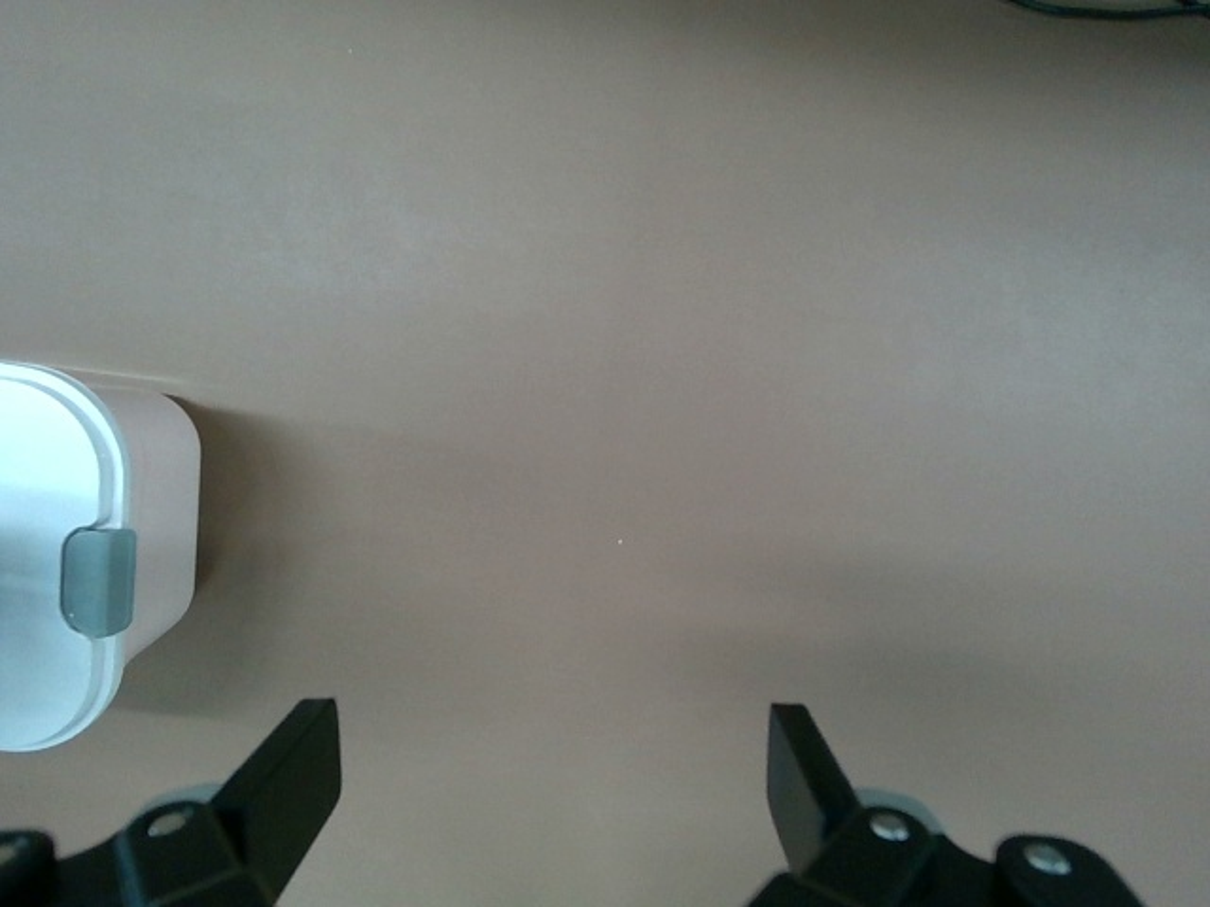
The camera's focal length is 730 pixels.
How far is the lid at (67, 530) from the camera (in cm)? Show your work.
True size ≈ 22.3 cm
Opposite edges: (67, 376), (67, 737)
Size in pixels = 737 - 376 = 361 px
Distance = focal length * true size / size in pixels = 730 * 22.3 / 361 = 45.1 cm
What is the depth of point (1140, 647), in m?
0.601
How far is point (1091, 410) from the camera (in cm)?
57.6
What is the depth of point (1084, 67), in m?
0.542
